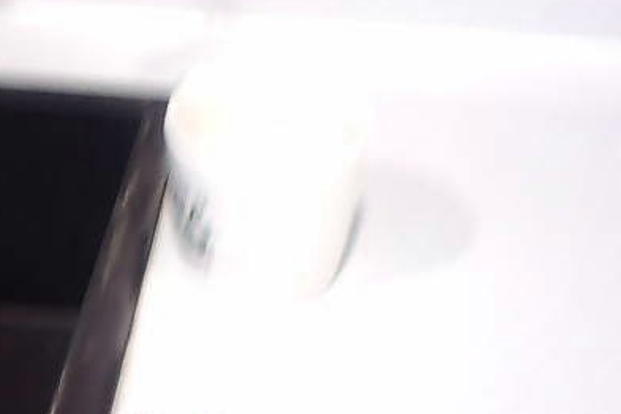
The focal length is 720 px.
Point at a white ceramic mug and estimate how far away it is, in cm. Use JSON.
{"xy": [258, 131], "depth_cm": 35.5}
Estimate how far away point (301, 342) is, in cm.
31.9
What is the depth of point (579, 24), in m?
0.547
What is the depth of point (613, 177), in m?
0.423
